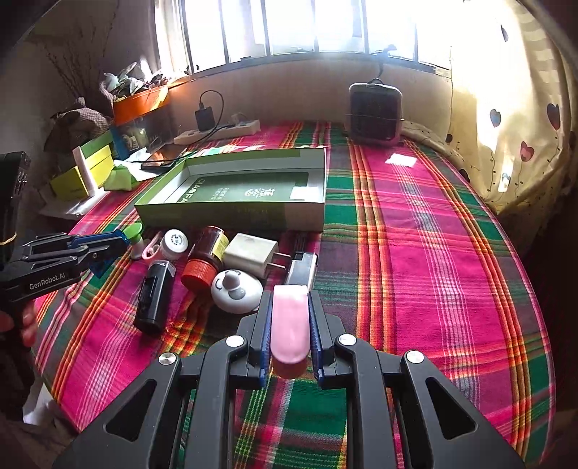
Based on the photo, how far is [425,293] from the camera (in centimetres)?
15.9

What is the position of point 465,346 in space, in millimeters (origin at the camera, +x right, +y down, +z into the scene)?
(139, 81, 117)

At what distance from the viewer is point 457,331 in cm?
12.8

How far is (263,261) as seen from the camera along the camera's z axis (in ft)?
0.589

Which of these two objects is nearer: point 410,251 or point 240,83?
point 410,251

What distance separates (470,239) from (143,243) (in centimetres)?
38.9

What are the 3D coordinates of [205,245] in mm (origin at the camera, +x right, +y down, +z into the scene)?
(-71, 3, 184)

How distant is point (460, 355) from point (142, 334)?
10.18 inches

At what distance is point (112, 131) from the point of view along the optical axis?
0.484 meters

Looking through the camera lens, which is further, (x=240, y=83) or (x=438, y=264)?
(x=240, y=83)

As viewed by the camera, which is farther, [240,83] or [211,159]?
[240,83]

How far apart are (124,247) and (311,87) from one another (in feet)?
1.991

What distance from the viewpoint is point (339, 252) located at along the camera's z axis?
20.4 centimetres

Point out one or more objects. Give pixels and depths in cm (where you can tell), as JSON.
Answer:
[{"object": "curtain", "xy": [512, 119]}, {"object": "white round gadget", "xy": [237, 290], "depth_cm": 15.8}, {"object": "silver bar", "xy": [301, 269], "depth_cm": 18.2}, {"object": "white charger", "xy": [250, 254], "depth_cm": 18.5}, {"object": "power strip", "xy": [220, 134], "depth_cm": 53.3}, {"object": "small heater", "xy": [374, 113], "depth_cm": 36.7}]

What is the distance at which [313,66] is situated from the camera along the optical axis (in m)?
0.474

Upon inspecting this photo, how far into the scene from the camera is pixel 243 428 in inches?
3.94

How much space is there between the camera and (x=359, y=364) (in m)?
0.061

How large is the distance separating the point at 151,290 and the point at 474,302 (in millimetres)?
283
